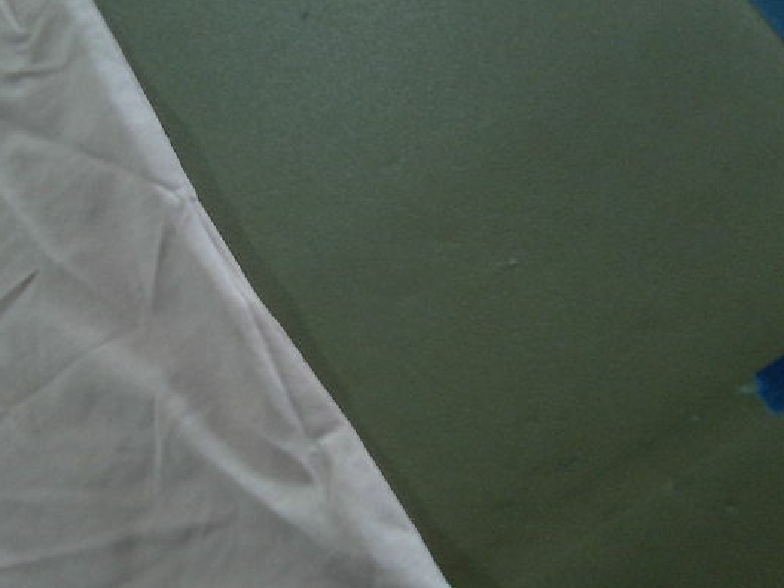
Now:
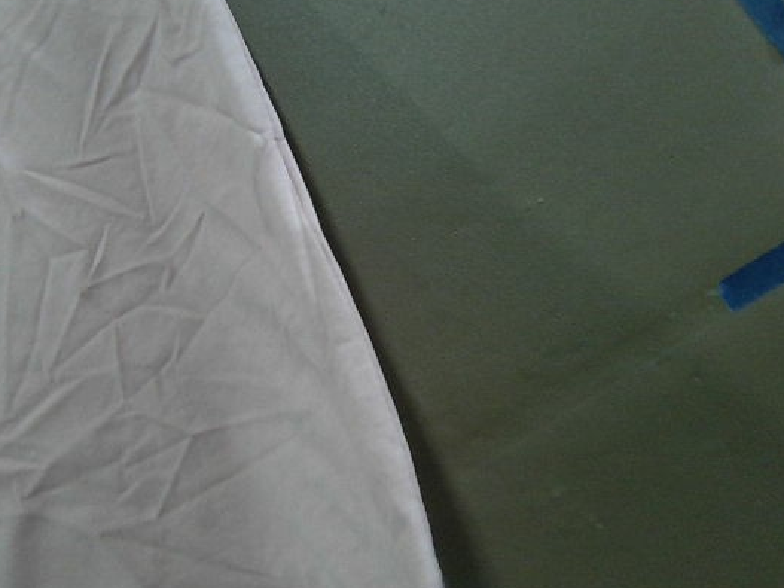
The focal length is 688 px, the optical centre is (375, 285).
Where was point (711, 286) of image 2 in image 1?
[744, 380]
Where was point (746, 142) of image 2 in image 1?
[778, 189]
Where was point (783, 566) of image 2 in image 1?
out of view
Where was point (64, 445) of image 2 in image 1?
out of view
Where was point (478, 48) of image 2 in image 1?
[429, 64]
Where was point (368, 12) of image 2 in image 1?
[286, 16]
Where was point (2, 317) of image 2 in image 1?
out of view
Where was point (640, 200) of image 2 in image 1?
[645, 263]
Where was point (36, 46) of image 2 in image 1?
out of view
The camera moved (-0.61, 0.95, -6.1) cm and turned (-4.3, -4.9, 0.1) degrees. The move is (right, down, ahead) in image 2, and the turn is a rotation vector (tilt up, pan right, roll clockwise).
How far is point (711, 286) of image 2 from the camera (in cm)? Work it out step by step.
Match in image 1: (744, 380)
Lens distortion: small
With the camera's turn undone = (744, 380) rotated by (4.3, 4.9, -0.1) degrees = (820, 331)
Disparity in x = 820 - 711 = 109 px
Pixels from centre = 820 - 375 = 445 px
Depth = (focal length * move right - pixels from centre * move ahead) / disparity = (688 * (-0.61) - 445 * (-6.1)) / 109 = (-419.68 - (-2714.5)) / 109 = 2294.82 / 109 = 21.1 cm
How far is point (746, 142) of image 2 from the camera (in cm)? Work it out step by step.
Match in image 1: (778, 189)
Lens distortion: small
With the camera's turn undone = (778, 189) rotated by (4.3, 4.9, -0.1) degrees = (868, 128)
Disparity in x = 868 - 746 = 122 px
Pixels from centre = 868 - 375 = 493 px
Depth = (focal length * move right - pixels from centre * move ahead) / disparity = (688 * (-0.61) - 493 * (-6.1)) / 122 = (-419.68 - (-3007.3)) / 122 = 2587.62 / 122 = 21.2 cm
